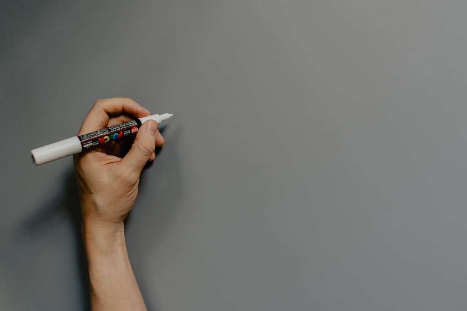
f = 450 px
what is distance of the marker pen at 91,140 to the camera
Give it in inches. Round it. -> 18 inches.
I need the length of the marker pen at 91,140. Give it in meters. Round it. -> 0.14 meters.
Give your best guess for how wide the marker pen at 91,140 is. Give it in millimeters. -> 14 millimeters.
